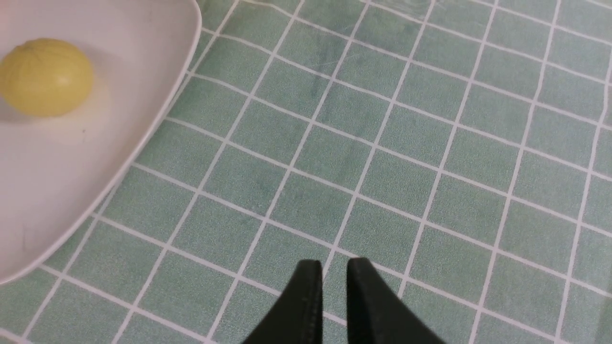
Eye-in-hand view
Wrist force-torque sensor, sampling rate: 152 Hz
**If I'm looking through this camera, how far away is point (171,310)?**
0.262m

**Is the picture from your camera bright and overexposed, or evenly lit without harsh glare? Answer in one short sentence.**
It is evenly lit, without harsh glare.

**camera to the plate at (58,167) distance pls**
0.291m

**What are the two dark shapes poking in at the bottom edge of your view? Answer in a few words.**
The gripper's fingers

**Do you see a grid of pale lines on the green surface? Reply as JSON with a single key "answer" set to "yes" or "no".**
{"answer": "yes"}

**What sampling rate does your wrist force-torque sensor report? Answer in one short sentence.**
My wrist force-torque sensor reports a sampling rate of 152 Hz.

